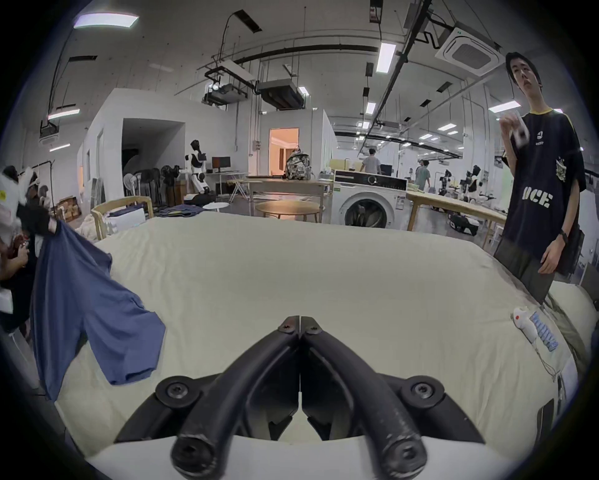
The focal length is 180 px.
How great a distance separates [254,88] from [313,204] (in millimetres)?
5233

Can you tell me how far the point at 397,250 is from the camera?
2.061ft

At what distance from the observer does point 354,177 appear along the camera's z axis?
1.244 metres

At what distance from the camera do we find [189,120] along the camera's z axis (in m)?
3.588

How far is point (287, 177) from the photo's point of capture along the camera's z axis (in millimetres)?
1622

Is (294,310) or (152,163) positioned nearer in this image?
(294,310)

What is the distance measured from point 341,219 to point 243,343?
4.177 ft

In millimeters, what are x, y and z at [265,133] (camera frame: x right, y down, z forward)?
(-1224, -3885, 5691)

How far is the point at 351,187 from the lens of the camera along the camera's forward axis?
127.2 cm

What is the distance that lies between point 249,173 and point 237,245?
19.067 ft

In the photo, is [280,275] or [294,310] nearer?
[294,310]

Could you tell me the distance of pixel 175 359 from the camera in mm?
206

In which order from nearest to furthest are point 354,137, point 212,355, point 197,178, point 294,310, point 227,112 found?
point 212,355 → point 294,310 → point 197,178 → point 227,112 → point 354,137

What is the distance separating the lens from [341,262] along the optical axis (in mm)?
537

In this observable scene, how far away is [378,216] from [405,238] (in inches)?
25.17

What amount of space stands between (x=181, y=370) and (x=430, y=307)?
528 mm

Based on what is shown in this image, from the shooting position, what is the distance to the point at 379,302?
367 millimetres

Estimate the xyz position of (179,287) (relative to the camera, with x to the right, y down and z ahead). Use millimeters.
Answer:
(-300, 120, 369)

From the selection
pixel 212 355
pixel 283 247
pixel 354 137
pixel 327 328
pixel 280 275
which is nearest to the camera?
pixel 212 355

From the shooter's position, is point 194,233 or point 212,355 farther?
point 194,233

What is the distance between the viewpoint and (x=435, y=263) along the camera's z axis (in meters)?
0.518

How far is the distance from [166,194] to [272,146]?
4.216 m

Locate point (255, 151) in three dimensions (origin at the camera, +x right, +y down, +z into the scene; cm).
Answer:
(-157.7, -315.0, 568.9)
